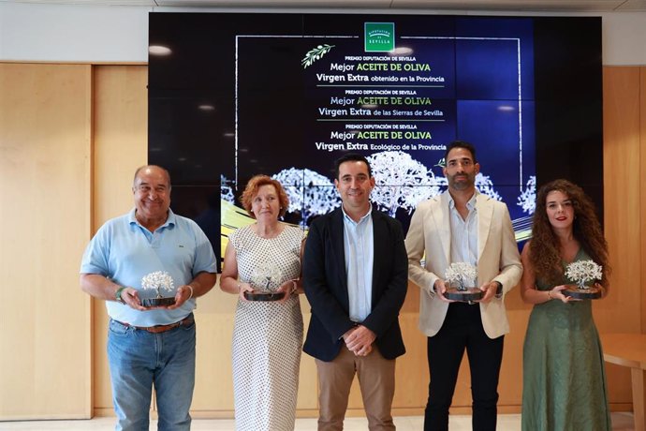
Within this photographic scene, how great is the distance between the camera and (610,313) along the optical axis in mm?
4293

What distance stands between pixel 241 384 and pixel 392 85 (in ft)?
8.32

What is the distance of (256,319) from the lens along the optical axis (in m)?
2.67

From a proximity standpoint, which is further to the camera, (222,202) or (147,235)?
(222,202)

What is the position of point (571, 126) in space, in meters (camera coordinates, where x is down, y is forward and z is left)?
(-0.71, 4.09, -1.98)

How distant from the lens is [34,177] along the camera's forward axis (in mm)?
4129

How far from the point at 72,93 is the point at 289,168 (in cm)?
187

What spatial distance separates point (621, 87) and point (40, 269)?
16.4 ft

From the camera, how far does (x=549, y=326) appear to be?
273cm

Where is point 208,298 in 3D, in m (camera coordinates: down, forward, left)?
(0.68, 4.18, 0.94)

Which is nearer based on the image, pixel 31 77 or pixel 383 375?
pixel 383 375

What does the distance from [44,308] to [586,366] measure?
389 centimetres

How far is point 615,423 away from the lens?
4090mm

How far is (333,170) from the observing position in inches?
158

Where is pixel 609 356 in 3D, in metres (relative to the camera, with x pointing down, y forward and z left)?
(0.94, 3.43, -1.92)

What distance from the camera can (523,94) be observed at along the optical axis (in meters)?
4.08

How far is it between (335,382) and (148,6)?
3.31m

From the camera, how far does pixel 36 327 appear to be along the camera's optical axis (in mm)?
4105

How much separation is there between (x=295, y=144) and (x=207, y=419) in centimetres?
233

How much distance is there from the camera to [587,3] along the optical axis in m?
4.13

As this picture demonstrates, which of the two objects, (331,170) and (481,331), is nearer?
(481,331)
